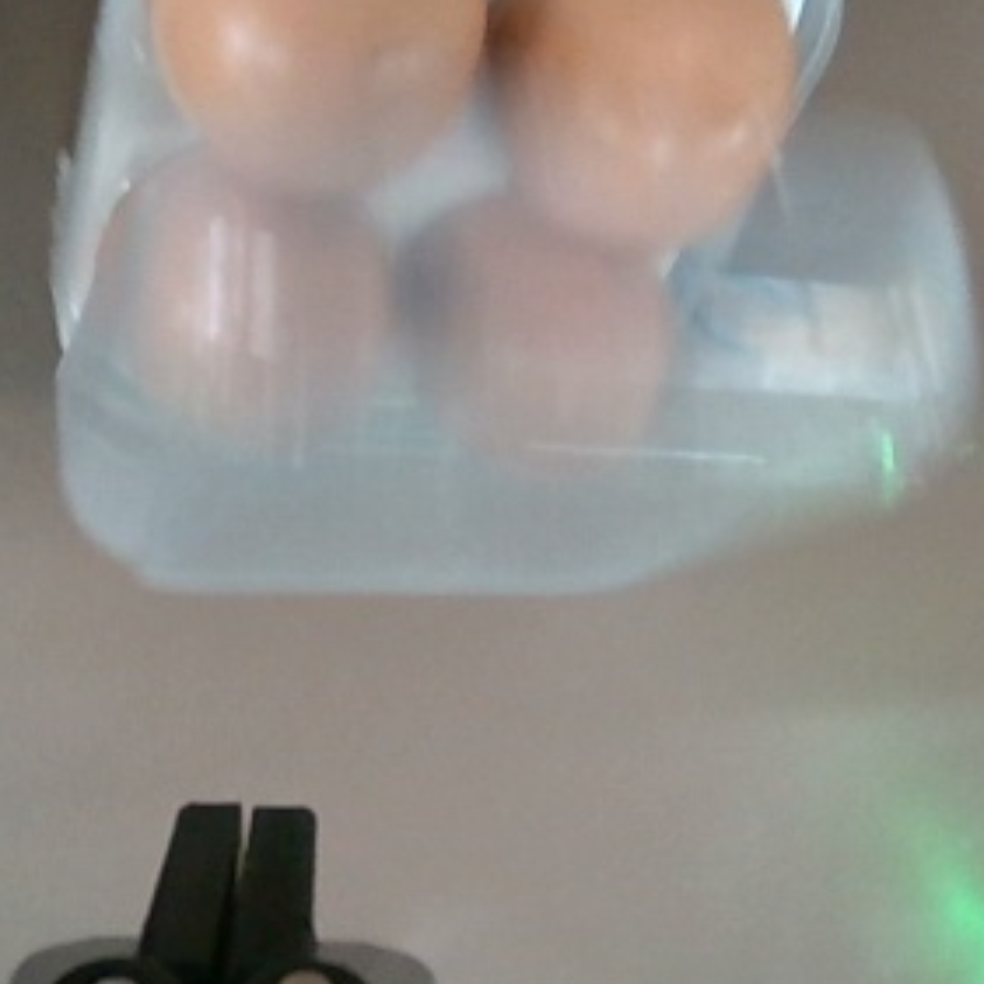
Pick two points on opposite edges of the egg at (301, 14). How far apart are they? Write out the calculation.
Actual span ≈ 4.5 cm
Endpoints: (148, 14), (484, 14)
Span in pixels = 484 − 148 = 336 px
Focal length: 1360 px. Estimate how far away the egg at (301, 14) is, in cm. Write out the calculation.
Depth = focal length × actual span ÷ span in pixels = 1360 × 4.5 ÷ 336 = 18.2 cm
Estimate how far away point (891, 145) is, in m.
0.262
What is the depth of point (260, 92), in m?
0.175
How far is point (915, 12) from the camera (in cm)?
24.1
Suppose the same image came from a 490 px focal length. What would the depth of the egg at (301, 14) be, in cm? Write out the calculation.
Depth = focal length × actual span ÷ span in pixels = 490 × 4.5 ÷ 336 = 6.6 cm
